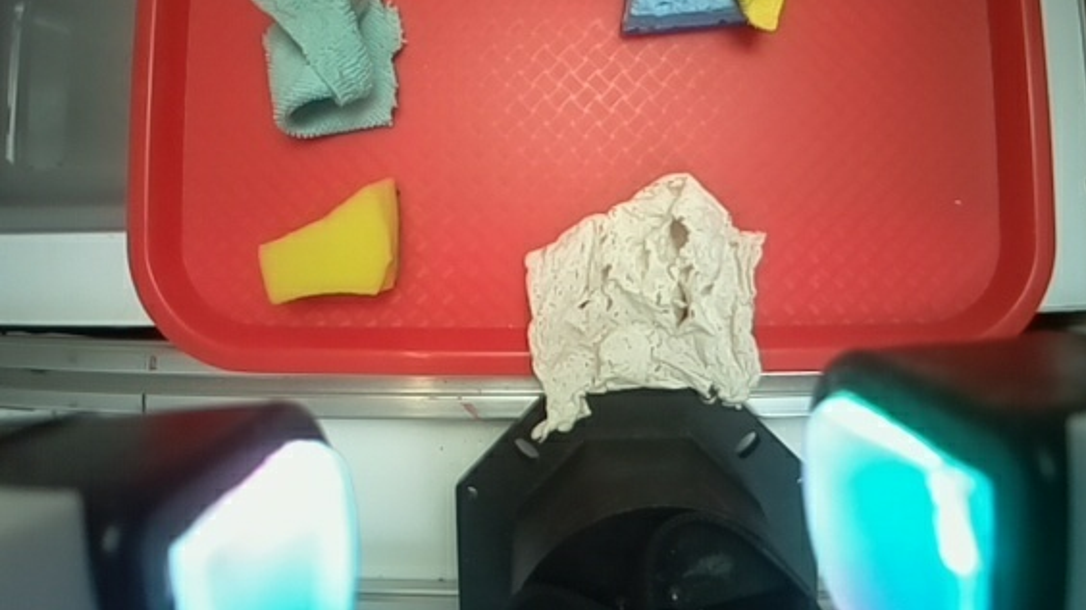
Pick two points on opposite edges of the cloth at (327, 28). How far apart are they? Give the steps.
True span ≈ 6.1 cm
Opposite edges: (265, 41), (397, 14)
Span in the image = √((397 − 265)² + (41 − 14)²) = 135 px
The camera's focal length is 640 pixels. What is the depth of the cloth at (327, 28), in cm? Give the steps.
Distance from the camera = focal length × true span ÷ span in the image = 640 × 6.1 ÷ 135 = 28.9 cm
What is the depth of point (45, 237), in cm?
29.9
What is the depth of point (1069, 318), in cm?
32.8
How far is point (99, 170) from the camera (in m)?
0.300
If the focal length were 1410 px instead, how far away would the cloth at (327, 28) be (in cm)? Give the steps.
Distance from the camera = focal length × true span ÷ span in the image = 1410 × 6.1 ÷ 135 = 63.7 cm
